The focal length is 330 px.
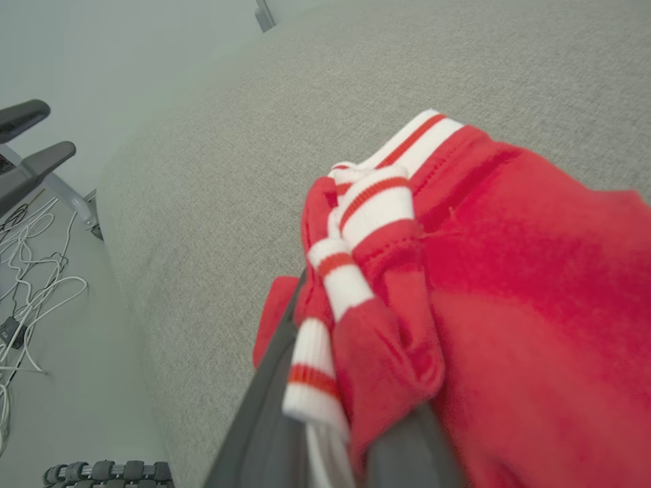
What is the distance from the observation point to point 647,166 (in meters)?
0.138

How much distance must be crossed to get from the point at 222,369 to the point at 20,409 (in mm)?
734

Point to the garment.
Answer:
[569, 306]

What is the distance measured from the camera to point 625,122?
156 mm

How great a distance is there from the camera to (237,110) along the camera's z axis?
1.224ft

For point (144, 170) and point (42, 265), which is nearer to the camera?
point (144, 170)

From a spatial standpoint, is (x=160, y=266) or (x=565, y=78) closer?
(x=565, y=78)

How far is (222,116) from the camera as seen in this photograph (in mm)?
379

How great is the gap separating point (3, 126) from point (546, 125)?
0.282 meters

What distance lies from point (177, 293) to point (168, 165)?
0.188 meters

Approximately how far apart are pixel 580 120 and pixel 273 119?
0.239 m

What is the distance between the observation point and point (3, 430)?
0.602m

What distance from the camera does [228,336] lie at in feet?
0.645

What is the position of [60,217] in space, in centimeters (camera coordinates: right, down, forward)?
(-82.0, -8.3, 100.7)

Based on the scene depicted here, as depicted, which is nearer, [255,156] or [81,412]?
[255,156]

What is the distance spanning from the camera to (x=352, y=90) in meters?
0.284

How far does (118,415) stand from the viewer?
531mm

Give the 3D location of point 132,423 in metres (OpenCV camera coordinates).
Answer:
(-0.304, 0.283, 0.516)
